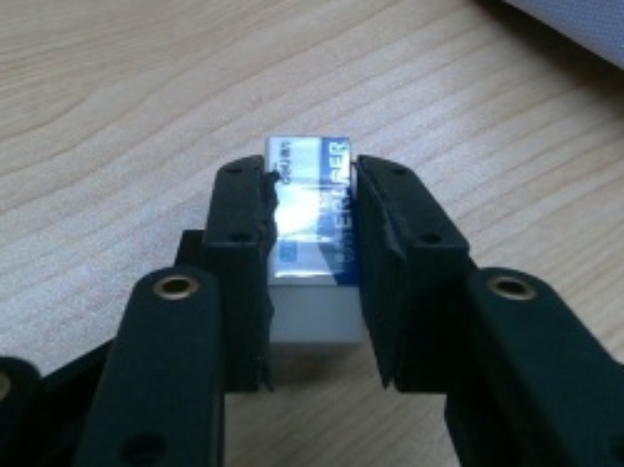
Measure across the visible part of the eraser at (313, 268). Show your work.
Physical span ≈ 3.8 cm
Opposite edges: (307, 139), (317, 343)
Span in pixels = sqrt((317 - 307)^2 + (343 - 139)^2) = 204 px
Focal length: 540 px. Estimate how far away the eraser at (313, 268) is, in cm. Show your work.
Depth = focal length * physical span / span in pixels = 540 * 3.8 / 204 = 10.1 cm
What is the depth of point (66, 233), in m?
0.12
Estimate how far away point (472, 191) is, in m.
0.12
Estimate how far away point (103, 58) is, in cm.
14.1
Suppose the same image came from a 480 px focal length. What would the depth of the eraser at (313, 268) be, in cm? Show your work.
Depth = focal length * physical span / span in pixels = 480 * 3.8 / 204 = 8.9 cm
